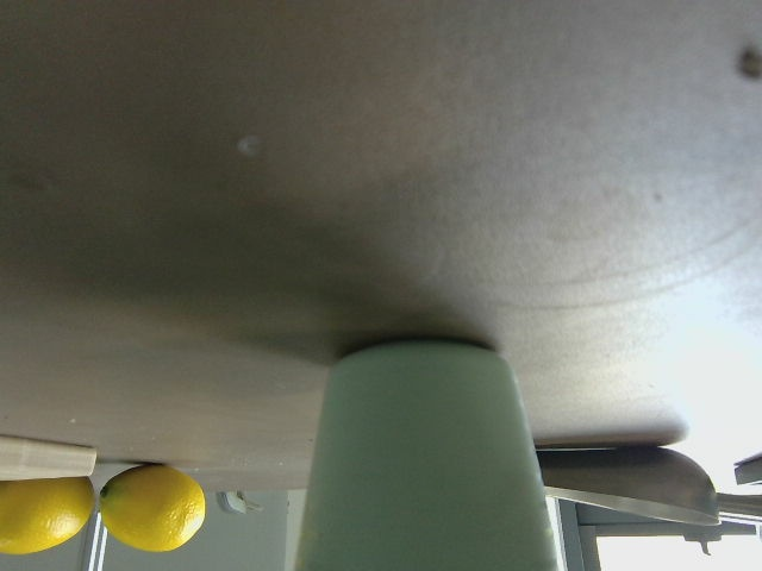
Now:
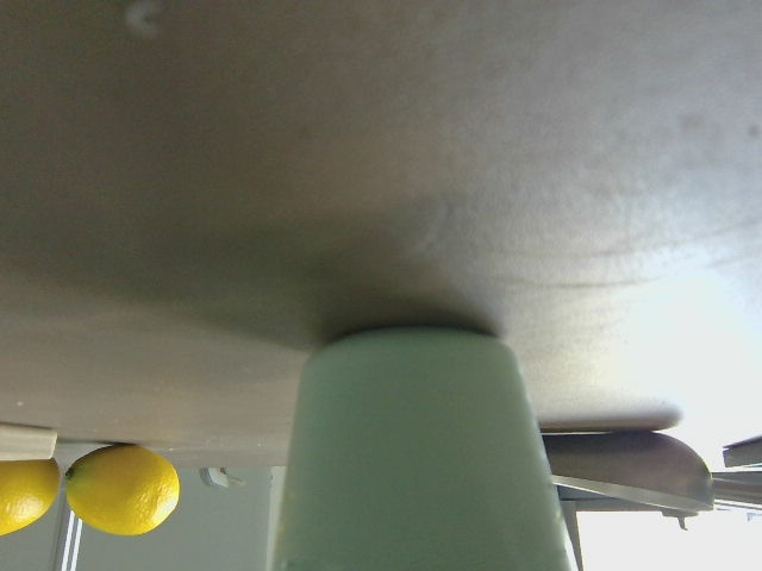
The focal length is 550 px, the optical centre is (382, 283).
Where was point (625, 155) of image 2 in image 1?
[570, 213]
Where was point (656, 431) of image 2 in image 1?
[661, 446]
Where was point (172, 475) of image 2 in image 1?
[198, 493]
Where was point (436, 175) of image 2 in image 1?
[435, 229]
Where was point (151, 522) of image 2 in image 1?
[180, 539]
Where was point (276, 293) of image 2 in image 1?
[311, 317]
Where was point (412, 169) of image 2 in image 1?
[417, 225]
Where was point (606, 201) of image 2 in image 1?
[564, 244]
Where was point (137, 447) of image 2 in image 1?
[166, 467]
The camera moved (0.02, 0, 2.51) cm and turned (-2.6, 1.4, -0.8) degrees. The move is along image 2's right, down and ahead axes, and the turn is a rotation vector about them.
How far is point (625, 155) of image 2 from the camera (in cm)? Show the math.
Same point in image 1: (570, 213)
Lens distortion: small
With the camera's turn undone = (570, 213) rotated by (2.6, -1.4, 0.8) degrees = (557, 191)
Shift in x = 557 - 625 = -68 px
Pixels from centre = 557 - 382 = 175 px
Depth = (focal length · move right - pixels from centre · move ahead) / shift = (550 · 0.02 - 175 · 2.51) / (-68) = (11 - 439.25) / (-68) = -428.25 / (-68) = 6.3 cm
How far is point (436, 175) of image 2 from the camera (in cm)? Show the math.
Same point in image 1: (435, 229)
Lens distortion: small
With the camera's turn undone = (435, 229) rotated by (2.6, -1.4, 0.8) degrees = (423, 204)
Shift in y = 204 - 175 = 29 px
Pixels from centre = 204 - 283 = -79 px
Depth = (focal length · move down - pixels from centre · move ahead) / shift = (550 · 0 - (-79) · 2.51) / 29 = (0 - (-198.29)) / 29 = 198.29 / 29 = 6.8 cm
